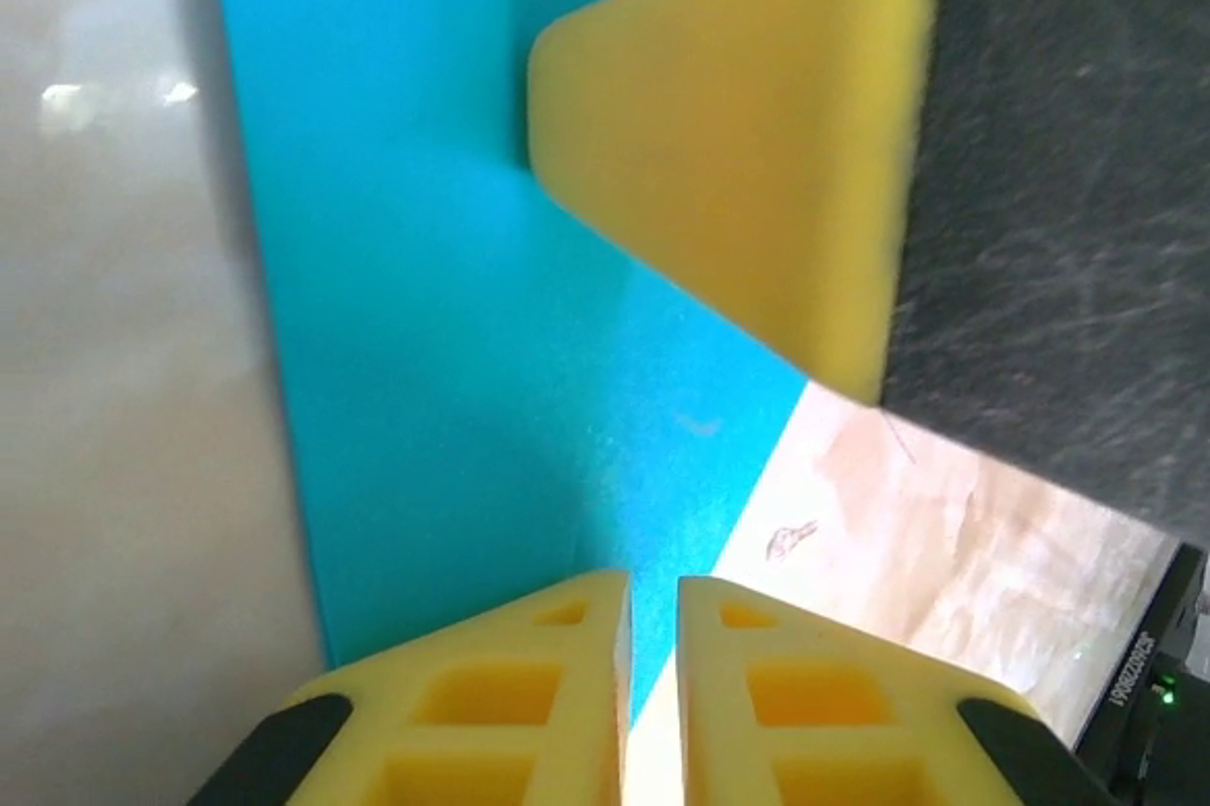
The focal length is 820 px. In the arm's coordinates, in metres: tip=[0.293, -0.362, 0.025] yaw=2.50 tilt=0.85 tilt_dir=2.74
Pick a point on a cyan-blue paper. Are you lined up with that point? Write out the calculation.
Cyan-blue paper: at (519, 413)
Spot straight below the gripper: (605, 584)
Gap right in the image ≈ -0.011 m
Gap up in the image ≈ 0.025 m
Image right, in the arm's axes = (cos(yaw), sin(yaw)) = (cos(2.50), sin(2.50)) = (-0.801, 0.598)
Image up, in the arm's axes = (-sin(yaw), cos(yaw)) = (-0.598, -0.801)
Move = gap right × image right + gap up × image up = -0.011 × (-0.801, 0.598) + 0.025 × (-0.598, -0.801) = (-0.006, -0.027) m
New position = tip + move = (0.293, -0.362) + (-0.006, -0.027) = (0.287, -0.389) m
Length of the move = √((-0.006)² + (-0.027)²) = 0.028 m
Lined up (within 0.02 m)? 0.028 ≥ 0.02, so no
